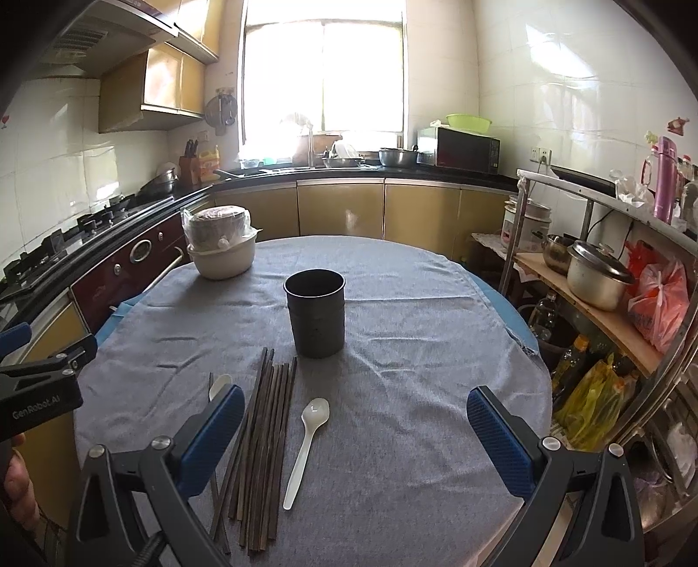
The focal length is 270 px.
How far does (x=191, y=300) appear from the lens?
1.673 ft

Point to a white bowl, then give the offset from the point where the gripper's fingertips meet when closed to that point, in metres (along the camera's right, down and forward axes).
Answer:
(223, 262), offset (-0.296, -0.139, 0.422)

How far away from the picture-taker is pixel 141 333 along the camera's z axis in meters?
0.41

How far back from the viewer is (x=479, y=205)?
1.30 m

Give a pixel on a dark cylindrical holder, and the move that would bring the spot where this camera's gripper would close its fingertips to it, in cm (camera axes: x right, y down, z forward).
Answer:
[315, 319], offset (-4.9, -2.2, 21.0)

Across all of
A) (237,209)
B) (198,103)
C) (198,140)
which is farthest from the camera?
(198,140)

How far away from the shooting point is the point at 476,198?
128.3cm

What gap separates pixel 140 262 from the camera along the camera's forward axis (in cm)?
59.0

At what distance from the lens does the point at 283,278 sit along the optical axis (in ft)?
1.92

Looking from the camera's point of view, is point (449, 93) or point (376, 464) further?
point (449, 93)

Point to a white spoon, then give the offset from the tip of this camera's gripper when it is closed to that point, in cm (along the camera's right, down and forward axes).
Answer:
(308, 445), offset (-5.0, 11.2, 12.9)

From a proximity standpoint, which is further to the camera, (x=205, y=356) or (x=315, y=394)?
(x=205, y=356)

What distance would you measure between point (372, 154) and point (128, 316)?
1759 mm

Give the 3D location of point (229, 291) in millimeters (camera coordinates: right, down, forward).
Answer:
(-269, -35, 540)

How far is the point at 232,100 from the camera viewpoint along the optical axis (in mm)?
1261

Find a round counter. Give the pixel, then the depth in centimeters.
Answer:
[436,349], 38.8 centimeters

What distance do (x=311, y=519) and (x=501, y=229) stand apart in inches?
63.40

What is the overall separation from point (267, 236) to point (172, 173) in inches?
31.30

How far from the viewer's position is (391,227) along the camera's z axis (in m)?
1.34

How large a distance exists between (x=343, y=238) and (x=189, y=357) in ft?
1.92

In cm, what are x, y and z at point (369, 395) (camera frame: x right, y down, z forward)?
(2.0, 10.9, 32.1)
